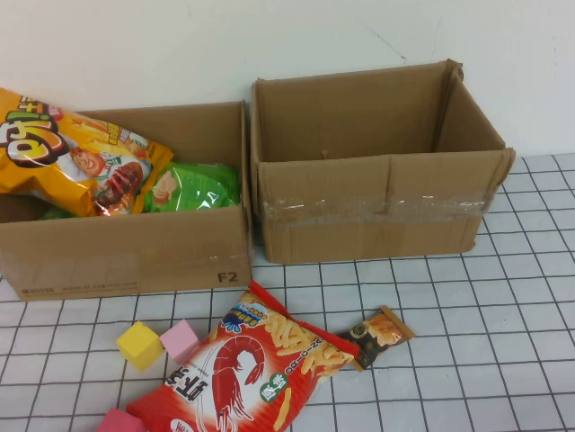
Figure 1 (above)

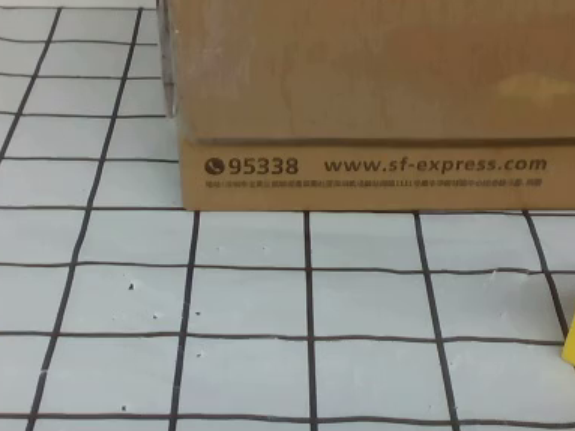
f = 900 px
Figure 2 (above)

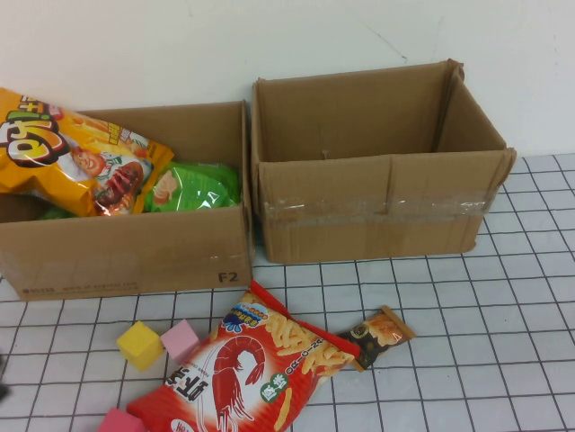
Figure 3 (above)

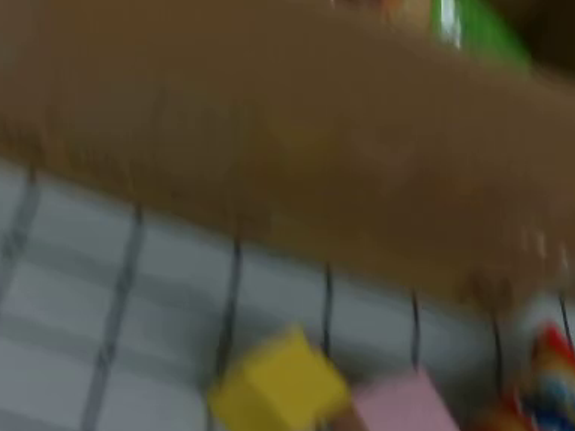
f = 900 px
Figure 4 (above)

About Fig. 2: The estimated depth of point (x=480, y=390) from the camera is 13.2 inches.
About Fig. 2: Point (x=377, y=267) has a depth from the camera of 15.5 inches.
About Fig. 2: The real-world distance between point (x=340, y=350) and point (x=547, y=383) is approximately 3.1 inches.
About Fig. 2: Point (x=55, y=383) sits 13.1 inches from the camera.
